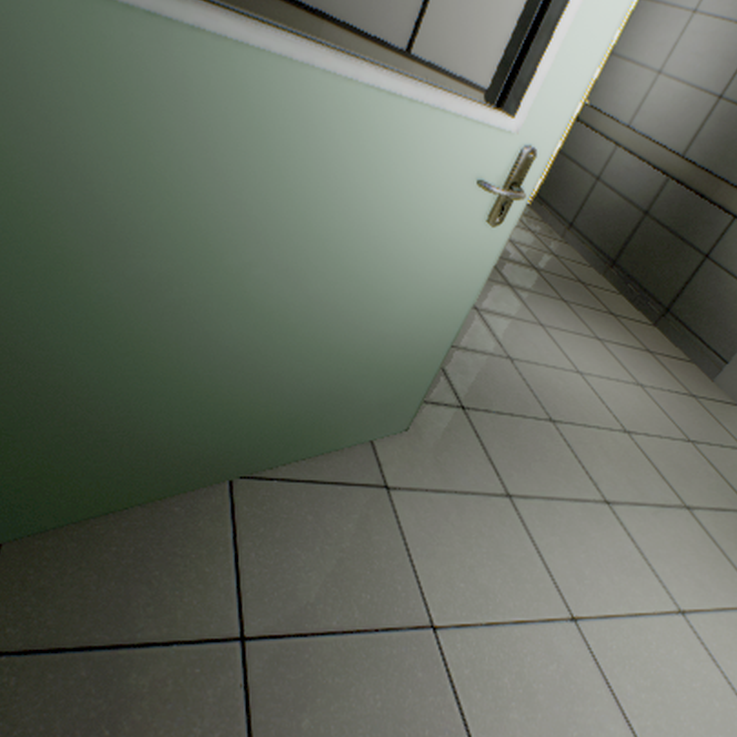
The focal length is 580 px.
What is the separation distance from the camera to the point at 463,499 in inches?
78.0

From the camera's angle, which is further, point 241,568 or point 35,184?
point 241,568

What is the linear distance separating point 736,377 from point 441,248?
3.30 metres

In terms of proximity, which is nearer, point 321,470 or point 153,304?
point 153,304

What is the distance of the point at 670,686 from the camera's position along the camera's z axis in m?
1.61

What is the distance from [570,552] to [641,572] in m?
0.30

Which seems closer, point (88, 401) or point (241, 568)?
point (88, 401)

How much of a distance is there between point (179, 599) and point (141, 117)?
3.29 feet

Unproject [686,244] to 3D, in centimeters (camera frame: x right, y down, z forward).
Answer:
(253, -97, 443)

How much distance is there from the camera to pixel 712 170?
14.2 feet

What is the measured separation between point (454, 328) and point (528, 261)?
3080mm

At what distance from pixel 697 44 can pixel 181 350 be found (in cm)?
530

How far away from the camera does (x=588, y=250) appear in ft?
17.8

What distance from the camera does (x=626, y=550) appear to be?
207cm

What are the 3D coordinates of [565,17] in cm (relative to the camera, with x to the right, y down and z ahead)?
(44, -77, 129)

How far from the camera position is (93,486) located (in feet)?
4.45

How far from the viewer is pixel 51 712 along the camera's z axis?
1.10m

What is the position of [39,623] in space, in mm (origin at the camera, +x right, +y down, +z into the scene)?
(-656, 517, 1221)

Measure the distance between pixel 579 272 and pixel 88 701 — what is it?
481 centimetres

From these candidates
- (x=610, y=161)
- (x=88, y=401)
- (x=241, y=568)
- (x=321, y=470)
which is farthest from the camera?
(x=610, y=161)

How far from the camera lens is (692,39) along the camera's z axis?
4727 mm

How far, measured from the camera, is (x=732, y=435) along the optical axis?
333cm

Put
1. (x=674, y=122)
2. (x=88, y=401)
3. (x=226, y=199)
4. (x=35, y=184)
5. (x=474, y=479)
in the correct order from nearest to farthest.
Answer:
(x=35, y=184), (x=226, y=199), (x=88, y=401), (x=474, y=479), (x=674, y=122)
